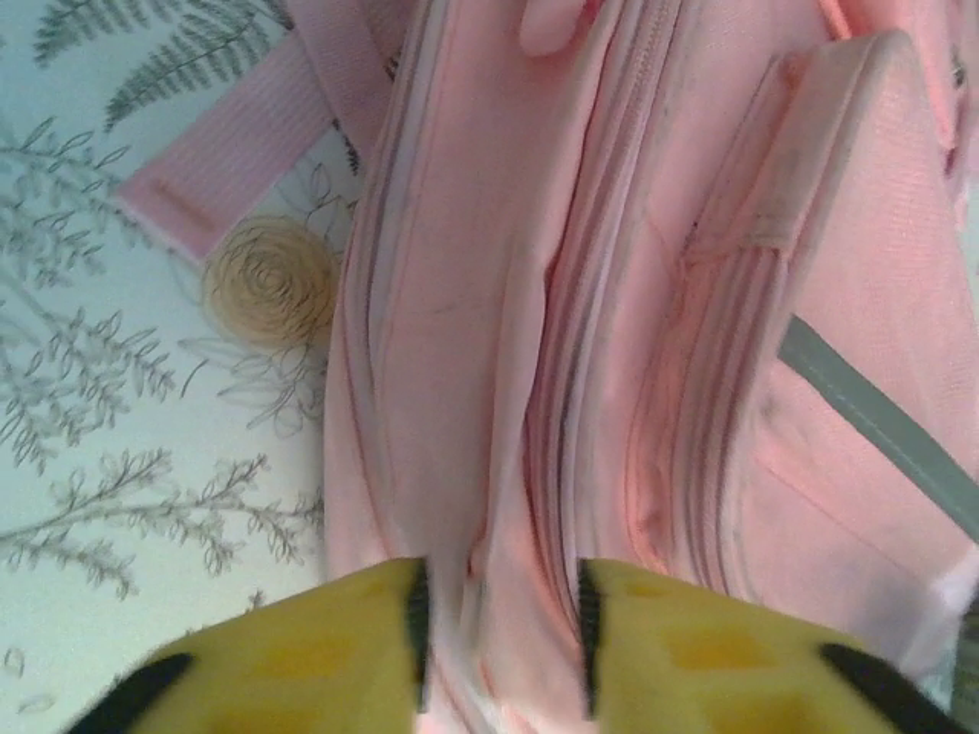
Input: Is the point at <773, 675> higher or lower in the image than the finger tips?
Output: lower
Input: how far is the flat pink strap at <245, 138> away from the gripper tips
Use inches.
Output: 5.8 inches
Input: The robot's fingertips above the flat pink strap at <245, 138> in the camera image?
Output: no
